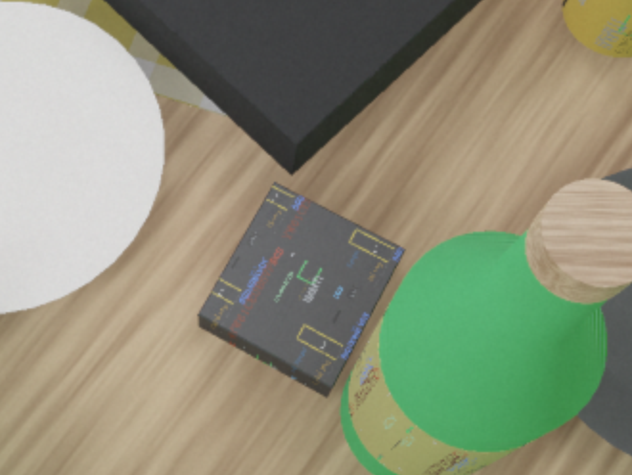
the camera and point (104, 468) less than 80 centimetres apart?
(a) No (b) Yes
Answer: (b) Yes
Not the pixel distance, the real one: how far is point (104, 468) from point (131, 142)?
(a) 146.4 centimetres (b) 17.6 centimetres (c) 35.6 centimetres (d) 72.2 centimetres
Answer: (b) 17.6 centimetres
how far away is point (167, 106) from the camera in this shot
(a) 150.3 centimetres (b) 98.1 centimetres (c) 64.0 centimetres
Answer: (c) 64.0 centimetres
Estimate the true distance between point (272, 339) and point (56, 43).
(a) 14.2 centimetres (b) 21.5 centimetres
Answer: (b) 21.5 centimetres
